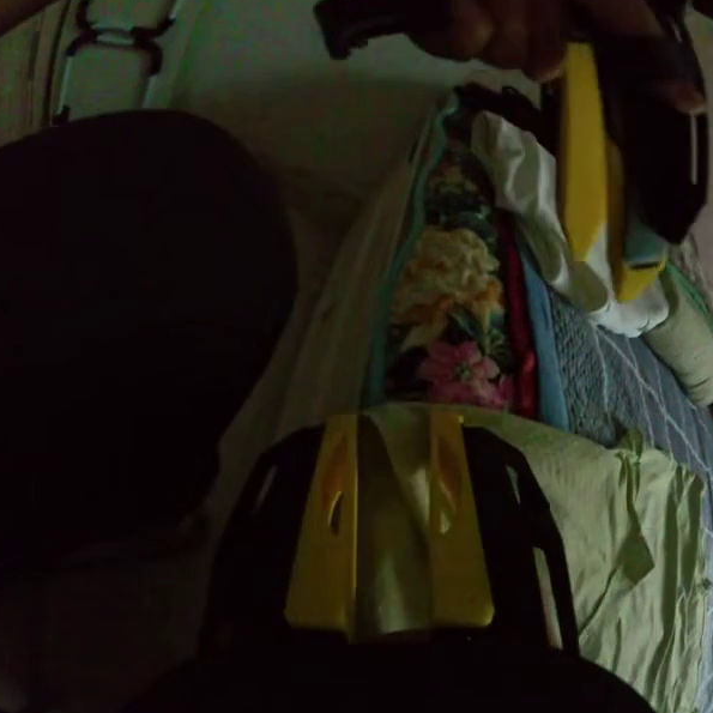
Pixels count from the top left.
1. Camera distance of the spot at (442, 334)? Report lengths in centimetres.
about 29.3cm
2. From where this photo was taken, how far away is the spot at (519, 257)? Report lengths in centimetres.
about 38.0cm
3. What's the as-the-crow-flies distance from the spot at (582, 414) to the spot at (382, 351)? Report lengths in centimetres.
about 22.3cm
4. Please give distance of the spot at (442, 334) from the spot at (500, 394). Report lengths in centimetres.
about 7.3cm
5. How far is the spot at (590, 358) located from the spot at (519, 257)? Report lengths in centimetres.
about 16.4cm
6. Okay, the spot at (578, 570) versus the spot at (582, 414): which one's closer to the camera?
the spot at (578, 570)
